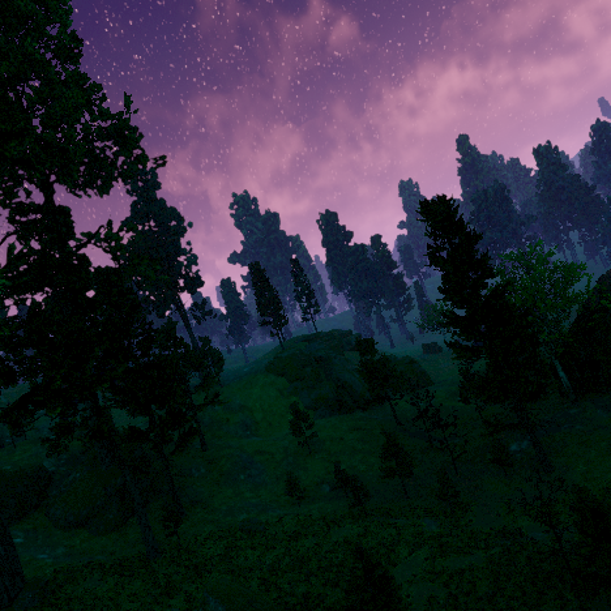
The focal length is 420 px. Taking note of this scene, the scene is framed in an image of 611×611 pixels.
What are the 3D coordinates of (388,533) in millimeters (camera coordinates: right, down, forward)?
(6017, 16970, 30415)

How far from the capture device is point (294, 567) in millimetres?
27512

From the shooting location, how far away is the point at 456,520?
32.3 metres

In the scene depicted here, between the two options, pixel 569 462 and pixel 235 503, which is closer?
pixel 569 462

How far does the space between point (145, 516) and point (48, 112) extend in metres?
36.1

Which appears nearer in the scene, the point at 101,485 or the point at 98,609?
the point at 98,609

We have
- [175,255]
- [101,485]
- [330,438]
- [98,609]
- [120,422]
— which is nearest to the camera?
[98,609]

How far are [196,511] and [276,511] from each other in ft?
24.8

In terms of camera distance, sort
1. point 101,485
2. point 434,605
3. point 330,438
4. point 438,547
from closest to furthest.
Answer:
point 434,605, point 438,547, point 101,485, point 330,438

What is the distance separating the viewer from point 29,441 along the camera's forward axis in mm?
51175

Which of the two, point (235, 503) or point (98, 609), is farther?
point (235, 503)

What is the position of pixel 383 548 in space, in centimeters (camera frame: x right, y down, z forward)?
(531, 1708, 2858)

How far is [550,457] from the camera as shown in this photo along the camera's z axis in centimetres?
3688

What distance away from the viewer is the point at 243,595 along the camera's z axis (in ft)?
65.0

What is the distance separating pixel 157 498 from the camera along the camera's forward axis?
40838 millimetres

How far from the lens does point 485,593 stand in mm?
22730

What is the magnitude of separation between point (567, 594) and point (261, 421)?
4234cm

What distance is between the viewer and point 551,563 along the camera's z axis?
2363 cm

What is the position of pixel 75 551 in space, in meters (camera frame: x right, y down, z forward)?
(-19.39, 20.75, 32.78)

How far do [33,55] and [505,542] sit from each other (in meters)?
53.7

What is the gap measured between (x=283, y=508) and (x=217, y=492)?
23.7 ft

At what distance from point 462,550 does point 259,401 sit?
37.7 meters

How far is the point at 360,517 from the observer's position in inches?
1338
